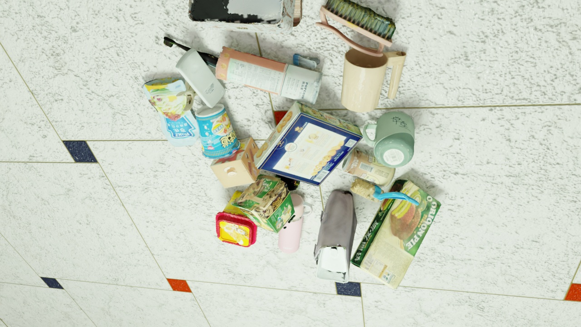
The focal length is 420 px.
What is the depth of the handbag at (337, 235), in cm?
107.0
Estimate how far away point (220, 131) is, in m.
0.95
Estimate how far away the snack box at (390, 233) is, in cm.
100.3
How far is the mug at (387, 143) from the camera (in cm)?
89.8
